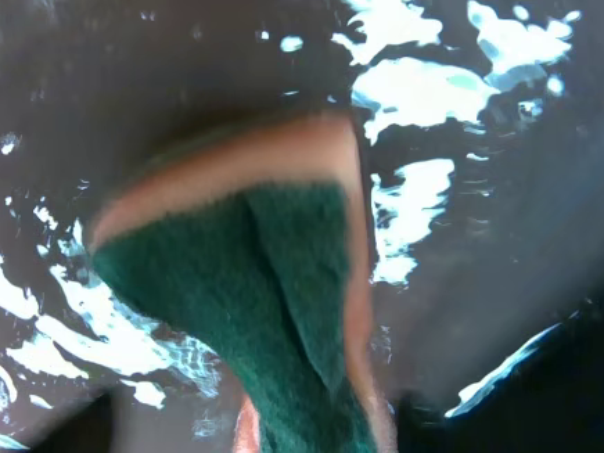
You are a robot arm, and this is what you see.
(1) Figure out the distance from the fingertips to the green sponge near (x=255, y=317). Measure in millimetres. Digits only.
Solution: 23
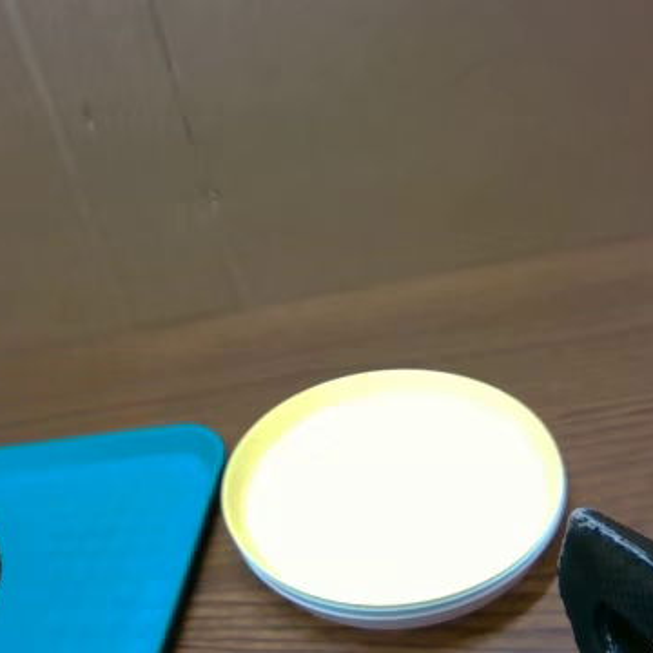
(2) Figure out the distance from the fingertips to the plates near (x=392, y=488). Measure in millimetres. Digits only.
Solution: 259
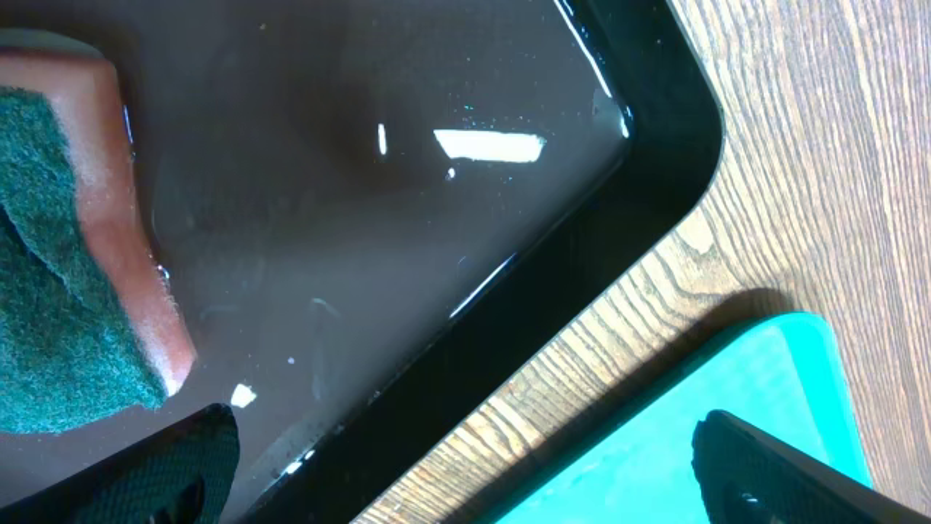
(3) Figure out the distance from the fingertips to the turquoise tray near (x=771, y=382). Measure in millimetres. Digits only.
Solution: 260
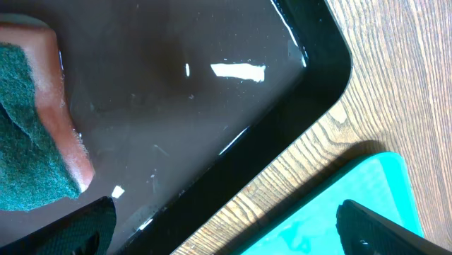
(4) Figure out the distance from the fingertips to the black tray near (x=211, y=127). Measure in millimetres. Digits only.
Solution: 85
